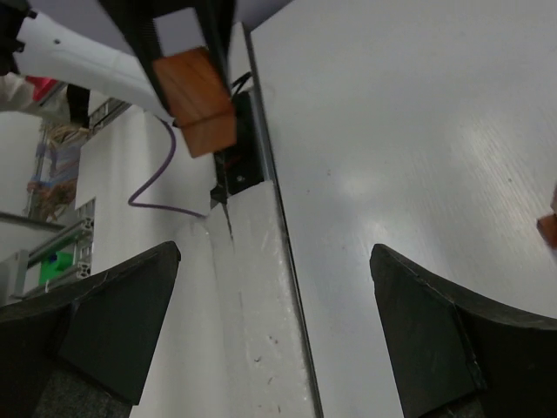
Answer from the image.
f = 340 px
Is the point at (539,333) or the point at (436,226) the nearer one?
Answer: point at (539,333)
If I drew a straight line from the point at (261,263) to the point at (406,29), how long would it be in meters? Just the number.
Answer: 0.407
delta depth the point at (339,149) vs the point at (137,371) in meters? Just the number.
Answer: 0.391
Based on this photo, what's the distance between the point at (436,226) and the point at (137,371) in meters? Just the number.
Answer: 0.363
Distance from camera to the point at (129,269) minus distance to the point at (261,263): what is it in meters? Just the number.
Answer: -0.405
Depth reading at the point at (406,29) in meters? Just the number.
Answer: 0.498
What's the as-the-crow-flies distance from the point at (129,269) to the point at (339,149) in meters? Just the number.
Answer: 0.427
